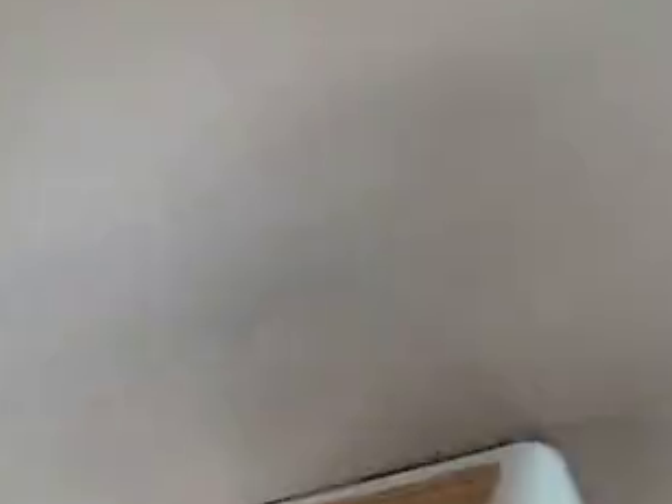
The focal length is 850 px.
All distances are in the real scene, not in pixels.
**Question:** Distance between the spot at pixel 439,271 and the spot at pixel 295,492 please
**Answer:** 17 centimeters

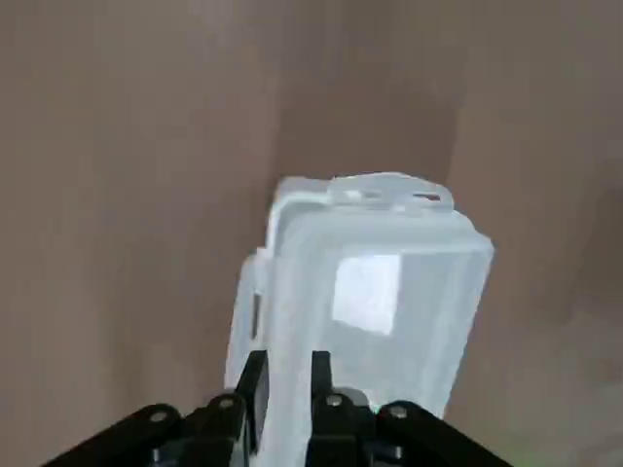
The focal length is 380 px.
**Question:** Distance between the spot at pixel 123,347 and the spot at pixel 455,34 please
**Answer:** 44 centimeters

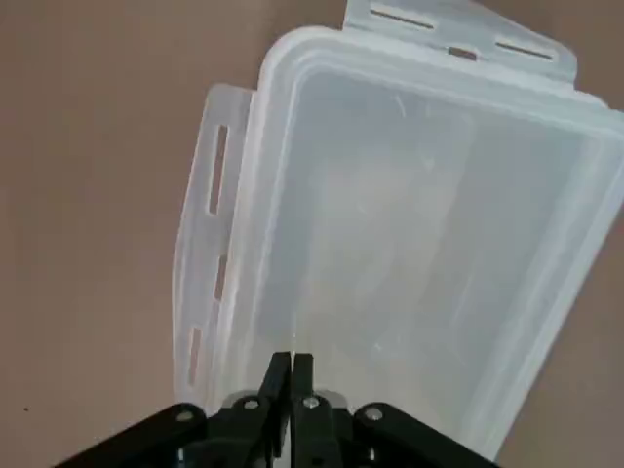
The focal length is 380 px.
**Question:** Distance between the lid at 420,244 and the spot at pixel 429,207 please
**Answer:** 3 centimeters

